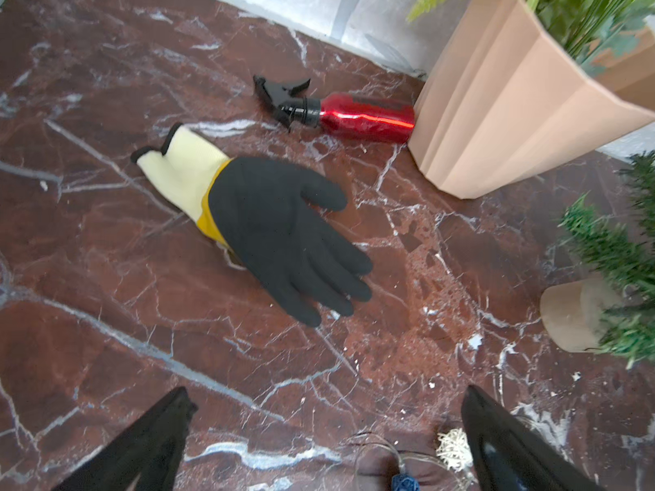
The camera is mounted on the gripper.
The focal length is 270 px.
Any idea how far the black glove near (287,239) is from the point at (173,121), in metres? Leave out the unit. 0.173
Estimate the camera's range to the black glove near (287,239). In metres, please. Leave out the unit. 0.255
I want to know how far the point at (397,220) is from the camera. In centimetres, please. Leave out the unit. 34.0
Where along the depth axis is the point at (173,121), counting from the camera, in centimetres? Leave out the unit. 28.7
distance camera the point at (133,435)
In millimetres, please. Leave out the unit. 70
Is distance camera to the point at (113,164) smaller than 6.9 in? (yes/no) no
